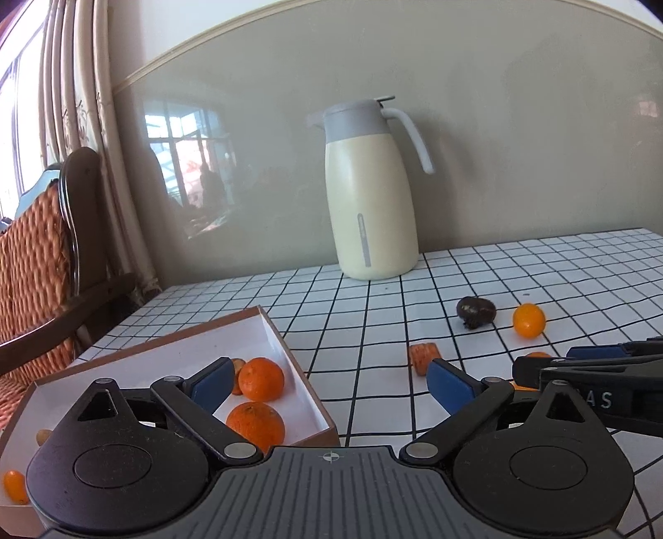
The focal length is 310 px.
Need depth of the surface at 444,340 from the camera. Measure in cm.
29.2 cm.
Need depth of the surface at 351,199 from the camera. Measure in cm.
43.2 cm.
Need depth of the surface at 506,394 from the camera. Measure in cm.
8.0 cm.
Need depth of the surface at 352,37 from the camera. Measure in cm.
44.7 cm.
Need depth of the surface at 429,172 from the camera. Measure in cm.
41.5 cm.
